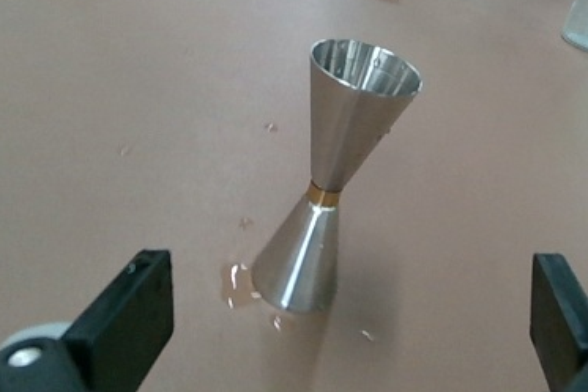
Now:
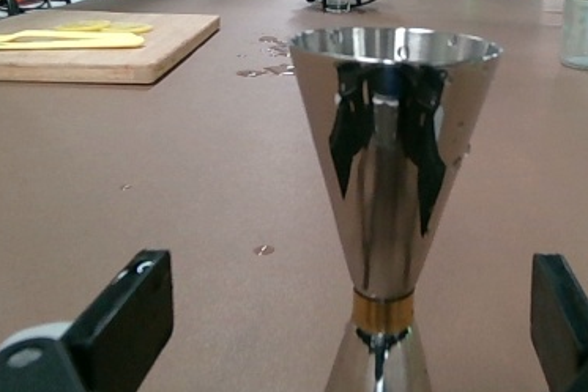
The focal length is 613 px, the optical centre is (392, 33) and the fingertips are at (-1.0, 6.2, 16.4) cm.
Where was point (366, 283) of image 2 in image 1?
[314, 178]
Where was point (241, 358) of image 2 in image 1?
[242, 190]
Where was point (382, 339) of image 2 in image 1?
[318, 208]
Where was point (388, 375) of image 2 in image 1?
[317, 227]
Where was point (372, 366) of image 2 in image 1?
[309, 219]
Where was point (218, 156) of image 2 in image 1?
[257, 44]
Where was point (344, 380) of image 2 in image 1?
[293, 221]
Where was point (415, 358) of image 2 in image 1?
[332, 223]
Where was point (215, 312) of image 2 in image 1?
[232, 159]
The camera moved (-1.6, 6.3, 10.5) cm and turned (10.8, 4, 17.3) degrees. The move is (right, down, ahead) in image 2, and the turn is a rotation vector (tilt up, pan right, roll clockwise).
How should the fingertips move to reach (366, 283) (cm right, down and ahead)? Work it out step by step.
Match in image 1: (314, 178)
Lens distortion: small
Corrected for the turn = (314, 178) rotated by (-10.8, -4, -17.3) degrees = (332, 333)
Parallax in y = 333 - 283 = 50 px
Pixels from centre = 333 - 33 = 300 px
Depth = (focal length · move down - pixels from centre · move ahead) / parallax = (613 · 6.3 - 300 · 10.5) / 50 = (3861.9 - 3150) / 50 = 711.9 / 50 = 14.2 cm
Right of the camera = (x - centre x) · depth / focal length = (366 - 392) · 14.2 / 613 = -0.6 cm
Down from the camera = (y - centre y) · depth / focal length = (283 - 33) · 14.2 / 613 = 5.8 cm
From the fingertips = (right, down, depth) - fingertips = (-0.6, 5.8, 14.2) - (-1.0, 6.2, 16.4) = (0.4, -0.4, -2.2) cm
Would closing now pinch that exact spot? yes
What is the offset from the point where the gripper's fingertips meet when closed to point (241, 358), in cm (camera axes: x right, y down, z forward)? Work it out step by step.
Match in image 1: (242, 190)
Lens distortion: small, but the point shifts too little to triangulate reliably
Depth ≈ 19.8 cm
Right of the camera = (x - centre x) · depth / focal length = (241 - 392) · 19.8 / 613 = -4.9 cm
Down from the camera = (y - centre y) · depth / focal length = (358 - 33) · 19.8 / 613 = 10.5 cm
From the fingertips = (right, down, depth) - fingertips = (-4.9, 10.5, 19.8) - (-1.0, 6.2, 16.4) = (-3.9, 4.3, 3.4) cm
Would closing now pinch that exact spot? no
